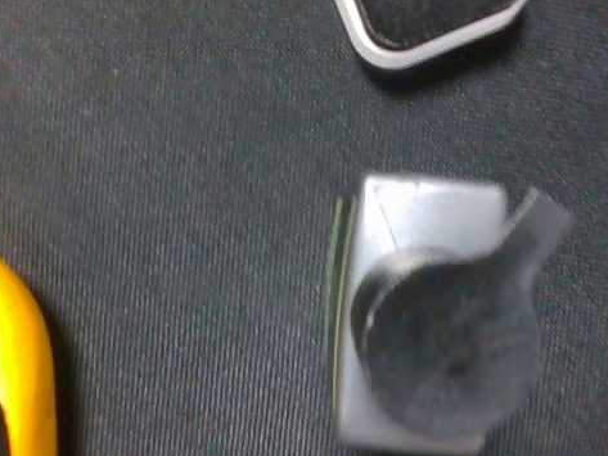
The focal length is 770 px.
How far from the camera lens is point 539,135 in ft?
0.891

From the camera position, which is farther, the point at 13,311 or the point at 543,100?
the point at 543,100

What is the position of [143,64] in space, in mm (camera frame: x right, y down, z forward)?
(-56, -57, 270)

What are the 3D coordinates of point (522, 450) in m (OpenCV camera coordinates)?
(0.076, 0.078, 0.273)

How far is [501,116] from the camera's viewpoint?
0.890 ft

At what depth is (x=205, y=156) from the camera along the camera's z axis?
0.890 feet

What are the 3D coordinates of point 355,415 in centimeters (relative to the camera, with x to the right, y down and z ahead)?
(1.1, 4.1, 16.7)

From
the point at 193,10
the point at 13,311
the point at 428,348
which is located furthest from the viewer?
the point at 193,10

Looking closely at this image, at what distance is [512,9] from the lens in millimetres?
251

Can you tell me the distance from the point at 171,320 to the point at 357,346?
14.3 cm

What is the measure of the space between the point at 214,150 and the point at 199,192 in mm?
15

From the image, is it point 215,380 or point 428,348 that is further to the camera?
point 215,380

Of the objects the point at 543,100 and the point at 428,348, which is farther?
the point at 543,100

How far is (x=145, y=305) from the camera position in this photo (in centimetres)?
27.3

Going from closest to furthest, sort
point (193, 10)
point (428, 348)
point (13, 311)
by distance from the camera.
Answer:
1. point (428, 348)
2. point (13, 311)
3. point (193, 10)

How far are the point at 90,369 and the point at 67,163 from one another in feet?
0.240

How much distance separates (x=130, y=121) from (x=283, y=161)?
0.055m

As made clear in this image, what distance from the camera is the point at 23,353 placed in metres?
0.240

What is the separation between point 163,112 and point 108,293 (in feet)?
0.219

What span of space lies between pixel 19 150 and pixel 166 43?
64 mm

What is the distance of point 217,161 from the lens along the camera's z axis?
0.271m

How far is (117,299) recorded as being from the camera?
0.894 feet

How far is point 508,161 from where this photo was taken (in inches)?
10.68
